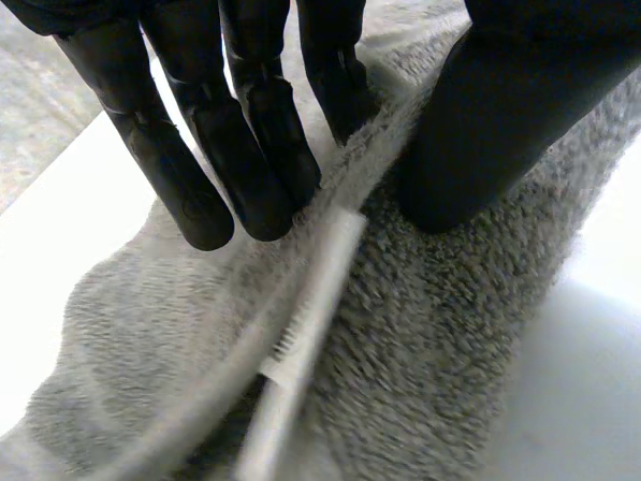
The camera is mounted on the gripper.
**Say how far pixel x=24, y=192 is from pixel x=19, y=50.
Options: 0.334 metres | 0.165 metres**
0.165 metres

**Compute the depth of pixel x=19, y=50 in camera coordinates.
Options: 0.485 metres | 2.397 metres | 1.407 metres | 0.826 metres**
0.485 metres

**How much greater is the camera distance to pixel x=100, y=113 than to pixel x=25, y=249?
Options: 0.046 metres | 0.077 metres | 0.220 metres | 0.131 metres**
0.131 metres

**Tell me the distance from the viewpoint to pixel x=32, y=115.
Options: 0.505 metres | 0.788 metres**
0.505 metres

